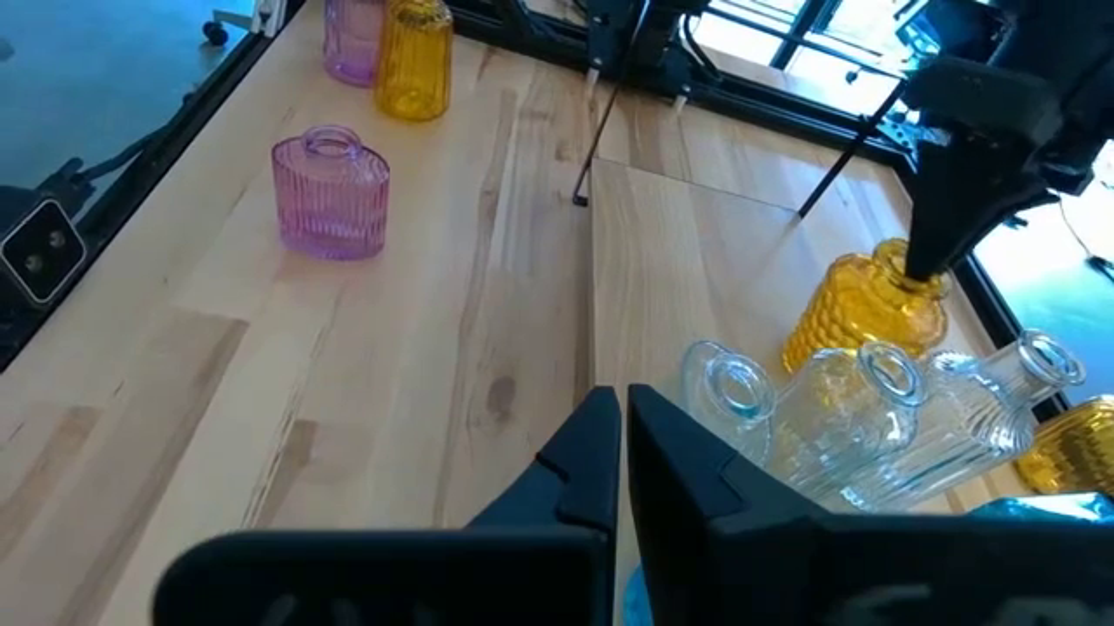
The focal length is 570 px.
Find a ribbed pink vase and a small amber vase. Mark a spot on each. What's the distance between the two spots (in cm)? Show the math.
Ribbed pink vase: pixel (331, 171), depth ≈ 33.9 cm
Small amber vase: pixel (872, 305), depth ≈ 33.3 cm
Gap across the image ≈ 33.2 cm
Depth gap = 33.9 − 33.3 = 0.6 cm
Straight-line distance = √(gap across the image² + depth gap²) = √(33.2² + 0.6²) = 33.2 cm
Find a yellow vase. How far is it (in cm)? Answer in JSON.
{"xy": [1066, 466], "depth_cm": 42.7}
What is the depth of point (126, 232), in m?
0.350
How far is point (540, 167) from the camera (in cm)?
51.5
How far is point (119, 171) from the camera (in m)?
0.376
